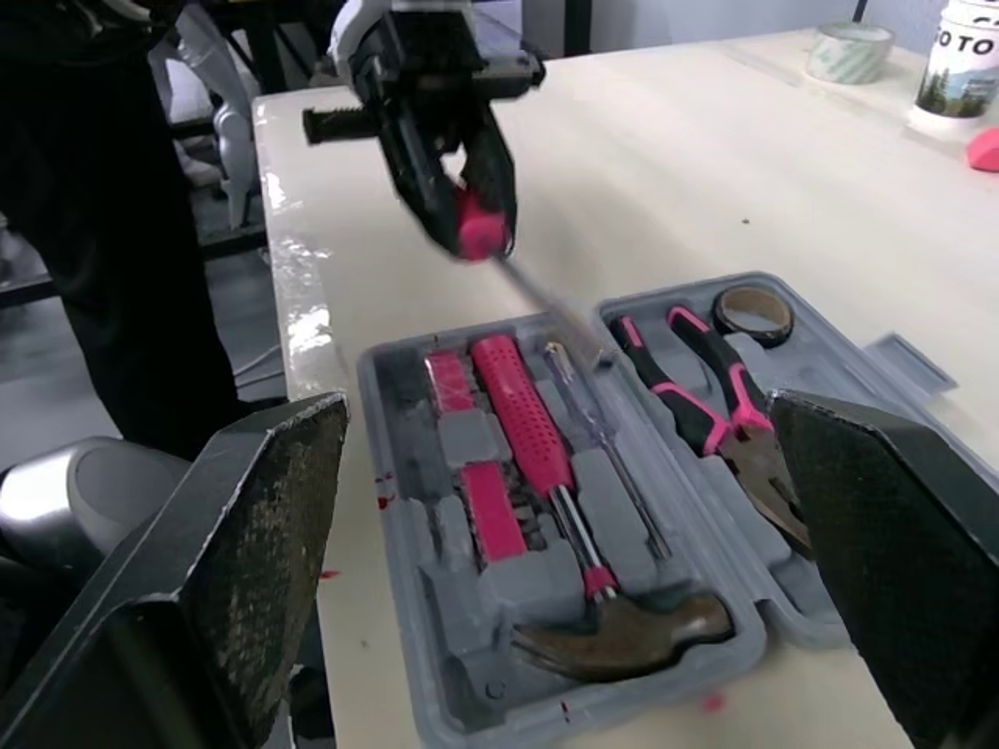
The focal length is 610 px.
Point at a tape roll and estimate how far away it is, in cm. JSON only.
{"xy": [848, 55], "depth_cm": 62.5}
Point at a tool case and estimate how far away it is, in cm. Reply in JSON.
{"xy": [479, 695], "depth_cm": 19.7}
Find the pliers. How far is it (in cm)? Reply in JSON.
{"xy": [743, 440], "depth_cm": 27.0}
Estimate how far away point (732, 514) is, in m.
0.243
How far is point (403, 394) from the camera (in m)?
0.308
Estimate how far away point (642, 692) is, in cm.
19.3
